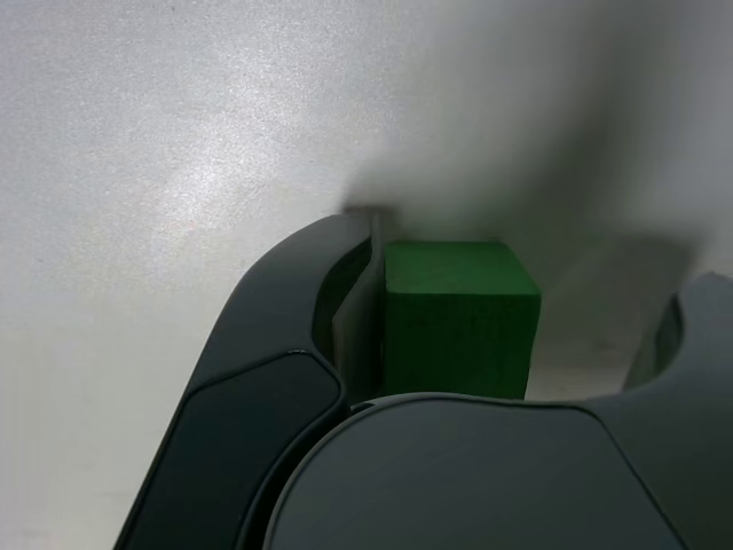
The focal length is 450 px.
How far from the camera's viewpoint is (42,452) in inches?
7.05

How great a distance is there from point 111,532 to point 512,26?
0.248 meters

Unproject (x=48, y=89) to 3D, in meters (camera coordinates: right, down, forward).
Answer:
(-0.088, -0.052, 0.124)

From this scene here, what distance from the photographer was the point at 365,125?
0.126m

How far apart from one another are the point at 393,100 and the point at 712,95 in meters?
0.087

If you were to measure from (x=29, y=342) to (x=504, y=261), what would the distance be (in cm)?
16.4

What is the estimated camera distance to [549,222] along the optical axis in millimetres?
136

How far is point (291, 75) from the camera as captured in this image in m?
0.121

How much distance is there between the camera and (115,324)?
6.07 inches

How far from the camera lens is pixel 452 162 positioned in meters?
0.130

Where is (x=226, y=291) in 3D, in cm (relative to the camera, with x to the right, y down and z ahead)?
(-4.5, 0.5, 14.8)

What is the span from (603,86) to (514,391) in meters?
0.085

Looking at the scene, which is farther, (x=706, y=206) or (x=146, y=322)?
(x=146, y=322)

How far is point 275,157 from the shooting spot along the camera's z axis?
0.428 feet

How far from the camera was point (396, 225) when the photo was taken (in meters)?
0.138

